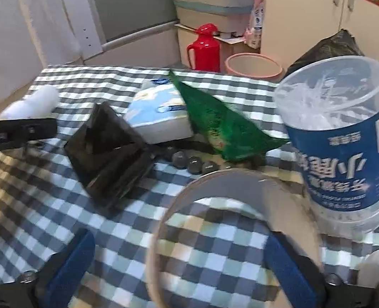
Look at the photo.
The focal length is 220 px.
Is the gap between the camera and the green packet located at x=224, y=126 smaller than 0.2 m?
yep
How far back from the lens is the floss-pick jar located at x=342, y=148 (meters)?
0.073 m
Report the depth value at the point at x=261, y=59. Report lengths in meters.
0.879 m
Depth ordering question: the point at x=355, y=154 in front of the point at x=29, y=238 relative to the camera?
yep
